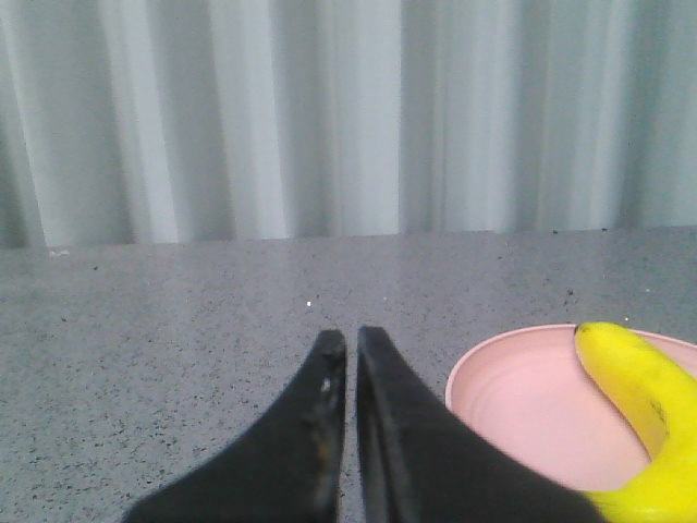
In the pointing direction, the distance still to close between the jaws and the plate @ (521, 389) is 8.3 inches.
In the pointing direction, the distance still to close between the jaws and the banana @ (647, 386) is 6.3 inches.
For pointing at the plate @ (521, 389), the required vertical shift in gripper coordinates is down.
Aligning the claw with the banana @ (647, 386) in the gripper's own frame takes 6.8 inches to the right and 4.5 inches down.
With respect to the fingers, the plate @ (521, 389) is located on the right.
